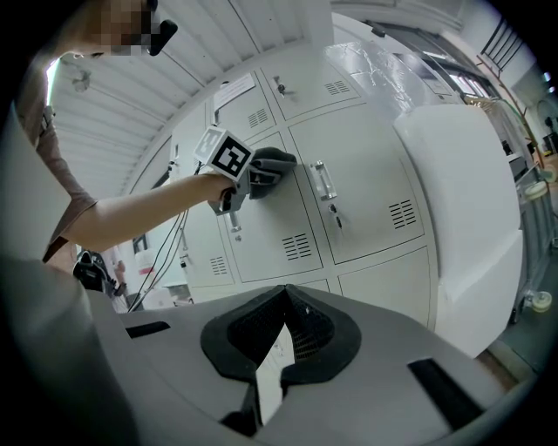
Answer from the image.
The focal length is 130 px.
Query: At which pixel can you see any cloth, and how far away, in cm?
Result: column 269, row 165, 26.9 cm
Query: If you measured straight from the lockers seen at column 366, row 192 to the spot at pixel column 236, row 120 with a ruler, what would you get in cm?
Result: 50.6 cm
